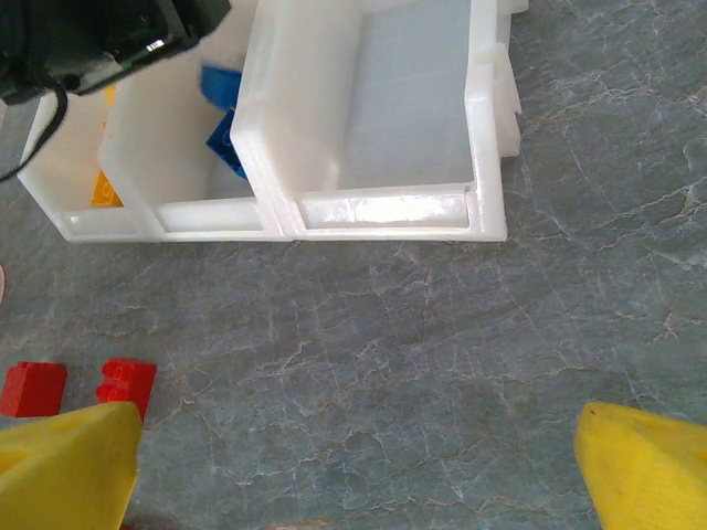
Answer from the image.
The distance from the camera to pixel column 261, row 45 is 22.6 centimeters.
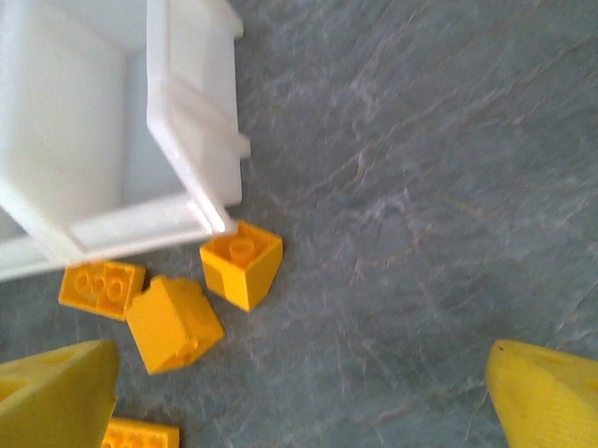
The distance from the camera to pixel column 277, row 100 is 22.8 centimeters.
